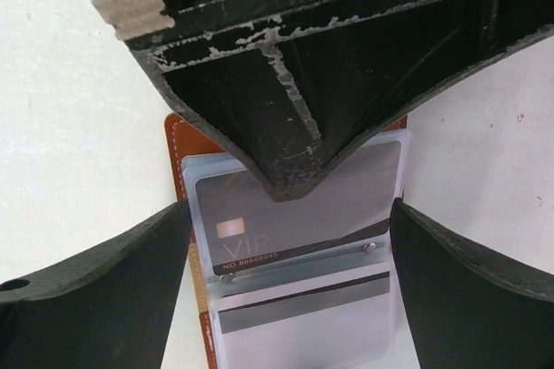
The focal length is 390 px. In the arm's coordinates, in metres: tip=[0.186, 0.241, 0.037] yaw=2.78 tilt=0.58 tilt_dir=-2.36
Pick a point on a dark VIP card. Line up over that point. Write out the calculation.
Dark VIP card: at (268, 219)
Where the gripper would land: (273, 182)
Gap right in the image ≈ -0.006 m
Gap up in the image ≈ -0.011 m
Image right, in the arm's axes = (cos(yaw), sin(yaw)) = (cos(2.78), sin(2.78)) = (-0.935, 0.354)
Image up, in the arm's axes = (-sin(yaw), cos(yaw)) = (-0.354, -0.935)
Move = gap right · image right + gap up · image up = -0.006 · (-0.935, 0.354) + (-0.011) · (-0.354, -0.935) = (0.010, 0.008) m
Target = tip + move = (0.186, 0.241) + (0.010, 0.008) = (0.196, 0.249) m
Distance to move = √(0.010² + 0.008²) = 0.013 m
Already lined up (within 0.02 m)? 0.013 < 0.02, so yes
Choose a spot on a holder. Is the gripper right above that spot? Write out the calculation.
Holder: at (176, 143)
Where the gripper would land: (273, 182)
Gap right in the image ≈ -0.040 m
Gap up in the image ≈ 0.022 m
Image right, in the arm's axes = (cos(yaw), sin(yaw)) = (cos(2.78), sin(2.78)) = (-0.935, 0.354)
Image up, in the arm's axes = (-sin(yaw), cos(yaw)) = (-0.354, -0.935)
Move = gap right · image right + gap up · image up = -0.040 · (-0.935, 0.354) + 0.022 · (-0.354, -0.935) = (0.030, -0.035) m
Target = tip + move = (0.186, 0.241) + (0.030, -0.035) = (0.216, 0.206) m
Distance to move = √(0.030² + (-0.035)²) = 0.046 m
Lined up (within 0.02 m)? 0.046 ≥ 0.02, so no
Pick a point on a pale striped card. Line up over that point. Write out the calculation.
Pale striped card: at (304, 318)
Where the gripper would land: (273, 182)
Gap right in the image ≈ 0.011 m
Gap up in the image ≈ -0.066 m
Image right, in the arm's axes = (cos(yaw), sin(yaw)) = (cos(2.78), sin(2.78)) = (-0.935, 0.354)
Image up, in the arm's axes = (-sin(yaw), cos(yaw)) = (-0.354, -0.935)
Move = gap right · image right + gap up · image up = 0.011 · (-0.935, 0.354) + (-0.066) · (-0.354, -0.935) = (0.013, 0.066) m
Target = tip + move = (0.186, 0.241) + (0.013, 0.066) = (0.199, 0.307) m
Distance to move = √(0.013² + 0.066²) = 0.067 m
Already lined up (within 0.02 m)? 0.067 ≥ 0.02, so no
